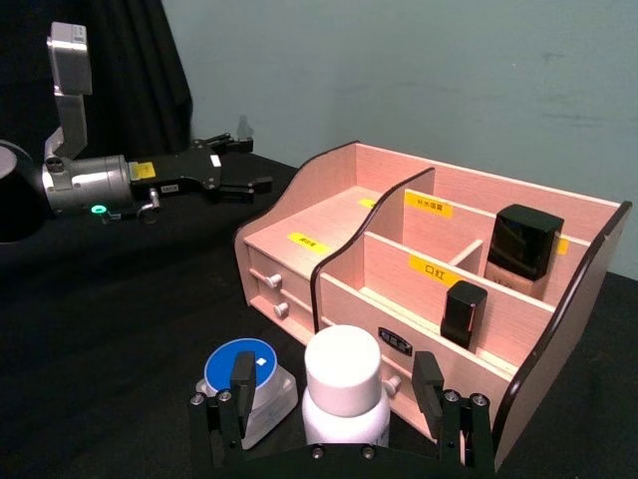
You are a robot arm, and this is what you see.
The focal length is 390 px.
Q: Please report the distance between the lens and the spot at <39, 166>.
A. 565 mm
B. 386 mm
A: B. 386 mm
Q: What's the 3D distance the spot at <39, 166> to the spot at <329, 62>?
A. 441 mm
B. 1548 mm
C. 826 mm
A: A. 441 mm
Q: Depth check: which is nearer the camera, the spot at <427, 84> or the spot at <356, 454>?
A. the spot at <356, 454>
B. the spot at <427, 84>
A: A. the spot at <356, 454>
Q: Please report the distance between the lens and the spot at <293, 33>.
A. 343 mm
B. 664 mm
A: B. 664 mm
Q: Along the viewing direction, how far away is the spot at <291, 338>?
A. 719 mm
B. 389 mm
A: B. 389 mm
Q: dist the spot at <293, 33> to the spot at <175, 164>?
A. 195 mm
B. 372 mm
C. 710 mm
A: B. 372 mm
Q: camera to the spot at <329, 62> longer than camera to the spot at <175, 164>?
A. Yes
B. No
A: A. Yes
Q: I want to know how far the spot at <427, 84> is from the spot at <356, 454>.
A. 898 mm
B. 517 mm
C. 298 mm
D. 1558 mm
A: B. 517 mm
